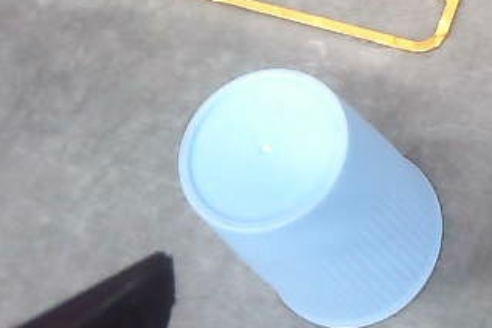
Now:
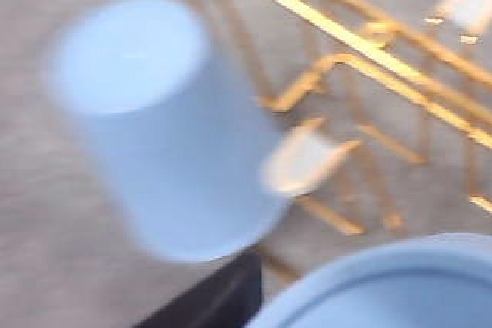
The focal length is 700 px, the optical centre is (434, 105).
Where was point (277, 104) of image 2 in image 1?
out of view
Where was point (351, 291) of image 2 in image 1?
moved
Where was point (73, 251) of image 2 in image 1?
out of view
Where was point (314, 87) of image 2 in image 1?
out of view
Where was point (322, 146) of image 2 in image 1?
out of view
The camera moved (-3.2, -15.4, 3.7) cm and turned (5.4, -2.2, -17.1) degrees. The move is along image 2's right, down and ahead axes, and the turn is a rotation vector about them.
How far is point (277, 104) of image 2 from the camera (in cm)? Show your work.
Match in image 1: out of view, so can't triangulate
Depth ≈ 42.5 cm
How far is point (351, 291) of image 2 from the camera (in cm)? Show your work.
Match in image 1: it moved, so can't triangulate
Depth ≈ 8.3 cm
